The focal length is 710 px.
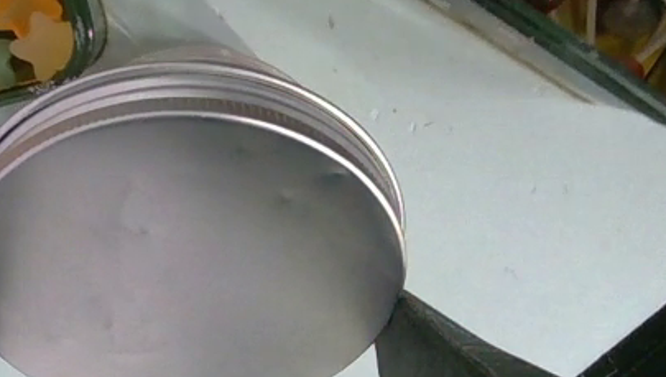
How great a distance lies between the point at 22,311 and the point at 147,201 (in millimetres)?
35

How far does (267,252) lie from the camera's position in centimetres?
11.8

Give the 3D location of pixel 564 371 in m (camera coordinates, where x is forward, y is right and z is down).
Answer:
(0.279, 0.084, 0.068)

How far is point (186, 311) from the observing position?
0.124 metres

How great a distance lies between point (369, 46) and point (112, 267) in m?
0.140

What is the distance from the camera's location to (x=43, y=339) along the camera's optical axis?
0.408 ft

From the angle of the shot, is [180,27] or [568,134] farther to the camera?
[568,134]

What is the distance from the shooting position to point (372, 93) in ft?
0.778

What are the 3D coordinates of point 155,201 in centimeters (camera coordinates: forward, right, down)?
(10.8, -2.8, 0.2)

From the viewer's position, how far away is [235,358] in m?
0.134

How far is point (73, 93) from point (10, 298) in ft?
0.132

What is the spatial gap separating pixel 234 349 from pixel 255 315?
0.010 metres

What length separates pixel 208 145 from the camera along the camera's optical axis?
10.4 cm

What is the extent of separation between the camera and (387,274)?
0.409 feet

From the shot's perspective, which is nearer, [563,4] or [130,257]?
[130,257]

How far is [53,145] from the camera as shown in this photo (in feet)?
0.327

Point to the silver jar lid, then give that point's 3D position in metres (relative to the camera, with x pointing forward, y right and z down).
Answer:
(181,231), at (0.113, -0.025, 0.007)
